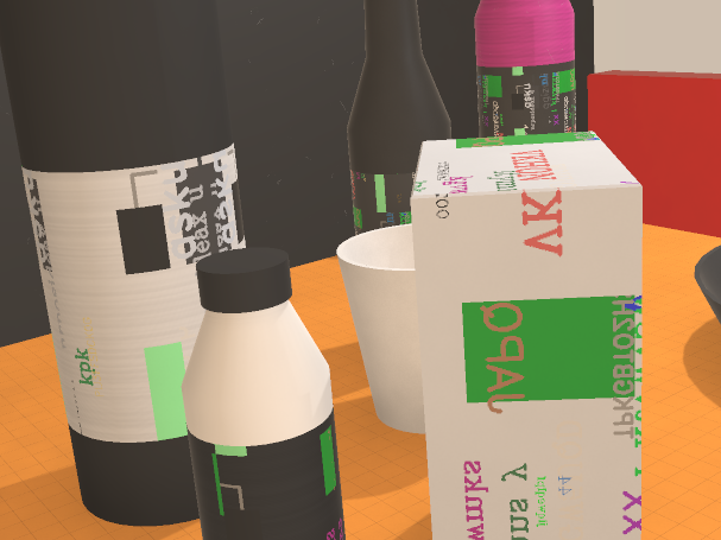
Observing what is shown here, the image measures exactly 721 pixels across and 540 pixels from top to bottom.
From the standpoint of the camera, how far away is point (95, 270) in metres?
0.381

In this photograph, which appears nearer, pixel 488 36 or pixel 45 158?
pixel 45 158

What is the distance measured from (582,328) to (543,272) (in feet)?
0.069

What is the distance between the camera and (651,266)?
705 millimetres

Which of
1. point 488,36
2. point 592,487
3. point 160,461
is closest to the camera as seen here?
point 592,487

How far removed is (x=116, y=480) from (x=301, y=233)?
69.5 centimetres

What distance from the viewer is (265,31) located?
101.6cm

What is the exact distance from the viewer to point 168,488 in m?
0.409

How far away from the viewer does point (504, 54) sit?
706 mm

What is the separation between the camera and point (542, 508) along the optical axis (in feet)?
0.983

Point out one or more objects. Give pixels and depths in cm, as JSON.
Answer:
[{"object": "bottle", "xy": [260, 417], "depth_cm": 30.0}, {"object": "box", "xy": [530, 345], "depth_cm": 28.4}]

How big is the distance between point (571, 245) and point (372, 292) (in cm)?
18.7

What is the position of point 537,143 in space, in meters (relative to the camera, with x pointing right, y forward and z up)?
(0.064, 0.343, 0.046)

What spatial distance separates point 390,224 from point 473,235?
0.853 ft

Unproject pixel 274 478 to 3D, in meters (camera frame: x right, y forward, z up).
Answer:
(-0.027, 0.307, -0.067)

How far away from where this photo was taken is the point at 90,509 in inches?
16.85

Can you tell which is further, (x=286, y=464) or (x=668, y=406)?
(x=668, y=406)

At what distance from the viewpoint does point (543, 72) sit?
70.4 centimetres
